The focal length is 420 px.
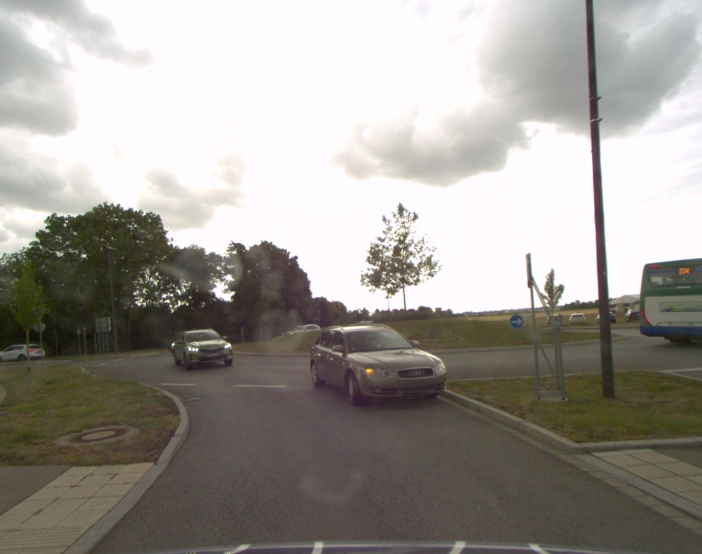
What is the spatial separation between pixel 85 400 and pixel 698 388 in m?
13.0

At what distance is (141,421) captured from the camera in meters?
6.73

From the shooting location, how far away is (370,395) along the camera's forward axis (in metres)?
7.12

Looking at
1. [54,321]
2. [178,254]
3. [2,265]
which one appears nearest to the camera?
[54,321]

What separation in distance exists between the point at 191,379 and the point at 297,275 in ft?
169

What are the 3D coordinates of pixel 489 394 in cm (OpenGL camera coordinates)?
(264, -229, -808)

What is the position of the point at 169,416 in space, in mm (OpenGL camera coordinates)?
(-3461, -2621, -7426)

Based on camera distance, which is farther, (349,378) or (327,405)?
(327,405)

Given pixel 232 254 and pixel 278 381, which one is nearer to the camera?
pixel 278 381

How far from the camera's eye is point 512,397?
7.83 metres

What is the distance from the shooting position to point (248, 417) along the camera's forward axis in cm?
735

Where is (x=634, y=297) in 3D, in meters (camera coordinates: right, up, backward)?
(10.05, -0.81, -15.86)

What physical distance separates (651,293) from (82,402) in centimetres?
1812

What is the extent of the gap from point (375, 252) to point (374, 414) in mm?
21413

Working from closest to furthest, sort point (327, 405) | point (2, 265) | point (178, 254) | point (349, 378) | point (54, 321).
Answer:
point (349, 378), point (327, 405), point (54, 321), point (178, 254), point (2, 265)

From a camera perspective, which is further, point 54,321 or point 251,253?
point 251,253

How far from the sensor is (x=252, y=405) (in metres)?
8.57

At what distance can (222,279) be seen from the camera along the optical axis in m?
57.6

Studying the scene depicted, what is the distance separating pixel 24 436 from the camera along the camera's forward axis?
5.40 meters

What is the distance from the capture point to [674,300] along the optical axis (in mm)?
14928

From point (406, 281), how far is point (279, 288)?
3675cm

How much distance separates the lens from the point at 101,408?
27.4 ft

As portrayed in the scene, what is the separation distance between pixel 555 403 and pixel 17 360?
42.6m
